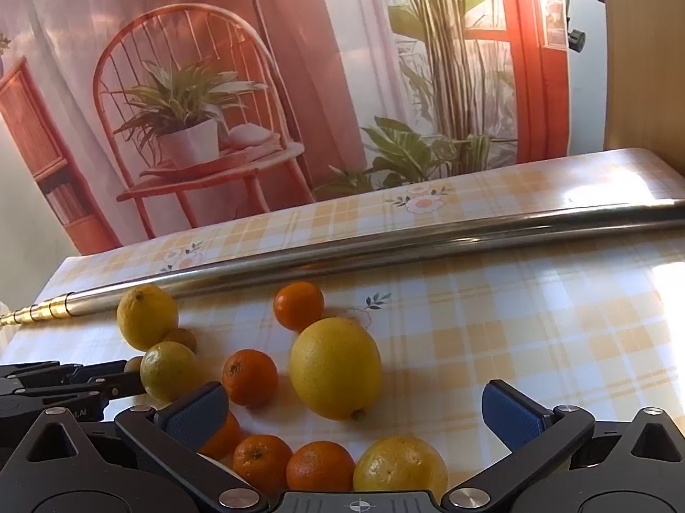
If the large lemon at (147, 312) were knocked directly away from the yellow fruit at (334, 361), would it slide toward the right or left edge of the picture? Left
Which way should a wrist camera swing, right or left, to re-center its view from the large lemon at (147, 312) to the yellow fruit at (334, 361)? Right
